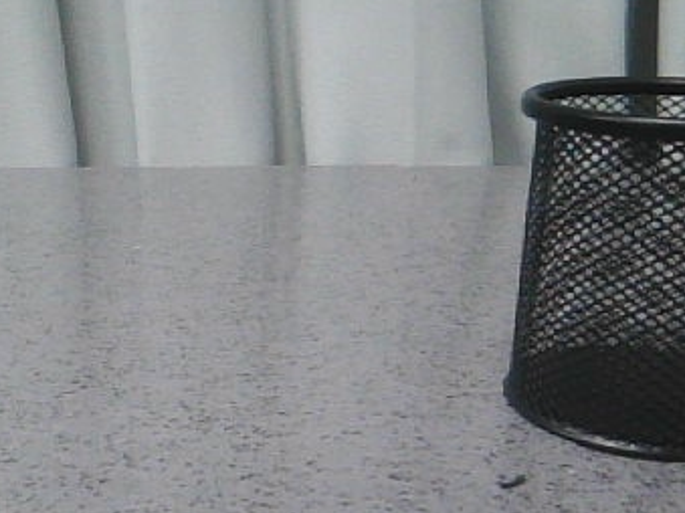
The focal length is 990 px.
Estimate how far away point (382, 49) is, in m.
0.645
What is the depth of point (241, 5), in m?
0.644
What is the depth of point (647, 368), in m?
0.279
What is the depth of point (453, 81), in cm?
64.7
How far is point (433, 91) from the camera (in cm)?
64.8
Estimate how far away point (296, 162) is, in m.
0.728
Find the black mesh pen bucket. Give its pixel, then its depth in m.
(669, 223), 0.263 m
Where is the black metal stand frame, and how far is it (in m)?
(643, 35), 0.765 m
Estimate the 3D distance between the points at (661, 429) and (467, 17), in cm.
43.5
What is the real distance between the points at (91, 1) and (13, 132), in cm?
10.8
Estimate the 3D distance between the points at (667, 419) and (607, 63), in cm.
47.7
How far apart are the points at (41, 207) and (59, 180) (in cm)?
2.2
